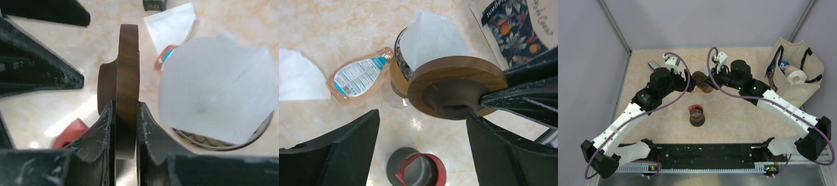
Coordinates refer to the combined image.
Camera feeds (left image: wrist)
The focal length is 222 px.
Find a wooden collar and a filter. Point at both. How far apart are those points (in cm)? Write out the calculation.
Wooden collar: pixel (127, 70), depth ≈ 12.3 cm
Filter: pixel (219, 87), depth ≈ 19.3 cm
Difference across the image ≈ 7.9 cm
Depth difference = 19.3 - 12.3 = 7.0 cm
Straight-line distance = sqrt(difference across the image^2 + depth difference^2) = sqrt(7.9^2 + 7.0^2) = 10.6 cm
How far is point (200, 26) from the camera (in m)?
0.49
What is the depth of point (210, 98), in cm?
19.1
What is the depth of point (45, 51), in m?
0.13
